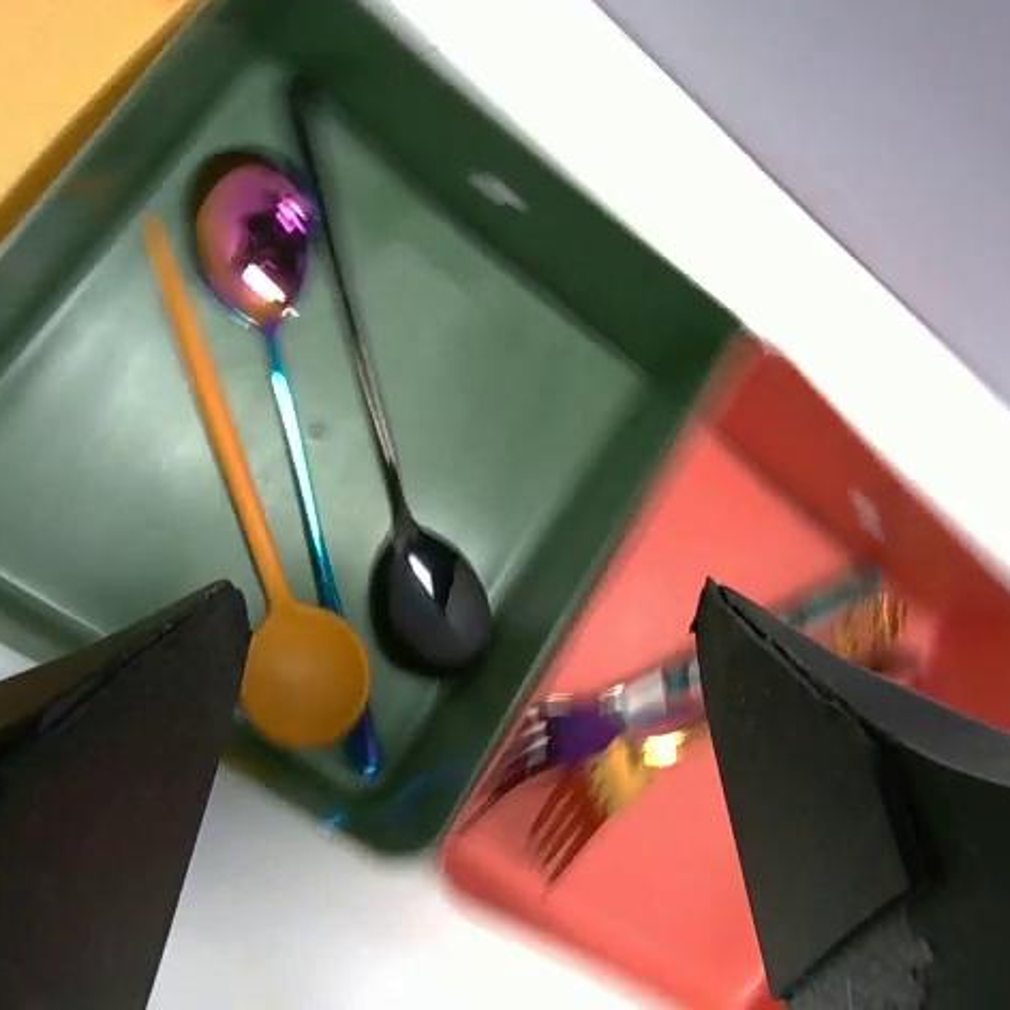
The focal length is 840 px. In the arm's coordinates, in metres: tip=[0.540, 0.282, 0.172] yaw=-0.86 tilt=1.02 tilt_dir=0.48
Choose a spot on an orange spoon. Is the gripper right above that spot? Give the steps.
Orange spoon: at (302, 698)
Going straight down, the gripper lands at: (336, 594)
Error right in the picture ~ -0.010 m
Error up in the picture ~ -0.033 m
Picture right, in the arm's axes = (cos(yaw), sin(yaw)) = (cos(-0.86), sin(-0.86)) = (0.652, -0.758)
Picture up, in the arm's axes = (-sin(yaw), cos(yaw)) = (0.758, 0.652)
Move = error right * picture right + error up * picture up = -0.010 * (0.652, -0.758) + (-0.033) * (0.758, 0.652) = (-0.032, -0.014) m
Target = tip + move = (0.540, 0.282) + (-0.032, -0.014) = (0.508, 0.268) m
Distance to move = sqrt((-0.032)**2 + (-0.014)**2) = 0.035 m
Lined up (within 0.02 m)? 0.035 >= 0.02, so no
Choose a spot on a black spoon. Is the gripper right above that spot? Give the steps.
Black spoon: at (431, 604)
Going straight down, the gripper lands at: (336, 594)
Error right in the picture ~ 0.029 m
Error up in the picture ~ -0.003 m
Picture right, in the arm's axes = (cos(yaw), sin(yaw)) = (cos(-0.86), sin(-0.86)) = (0.652, -0.758)
Picture up, in the arm's axes = (-sin(yaw), cos(yaw)) = (0.758, 0.652)
Move = error right * picture right + error up * picture up = 0.029 * (0.652, -0.758) + (-0.003) * (0.758, 0.652) = (0.017, -0.024) m
Target = tip + move = (0.540, 0.282) + (0.017, -0.024) = (0.557, 0.258) m
Distance to move = sqrt(0.017**2 + (-0.024)**2) = 0.029 m
Lined up (within 0.02 m)? 0.029 >= 0.02, so no
